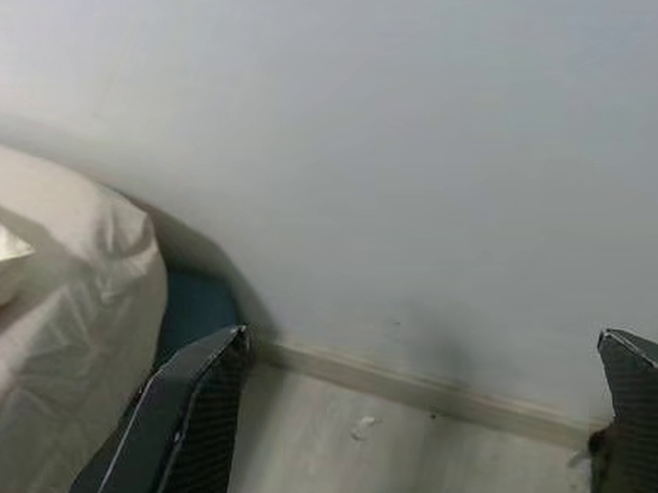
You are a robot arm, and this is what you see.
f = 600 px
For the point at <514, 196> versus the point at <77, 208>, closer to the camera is the point at <514, 196>.
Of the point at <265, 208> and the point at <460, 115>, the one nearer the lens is the point at <460, 115>.
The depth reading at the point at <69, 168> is 63.7 cm.
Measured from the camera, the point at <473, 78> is 39.3 cm away.
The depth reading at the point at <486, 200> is 47.4 cm.
